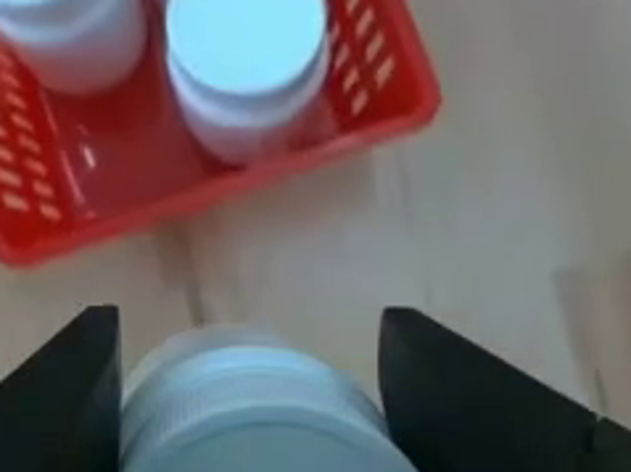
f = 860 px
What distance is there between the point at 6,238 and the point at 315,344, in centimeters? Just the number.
11.0
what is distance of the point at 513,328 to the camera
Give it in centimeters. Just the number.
29.0
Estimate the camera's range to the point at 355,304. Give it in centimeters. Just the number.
28.6
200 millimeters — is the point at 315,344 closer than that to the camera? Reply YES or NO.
NO
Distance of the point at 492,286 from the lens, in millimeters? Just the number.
290
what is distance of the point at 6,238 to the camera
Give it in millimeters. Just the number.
217
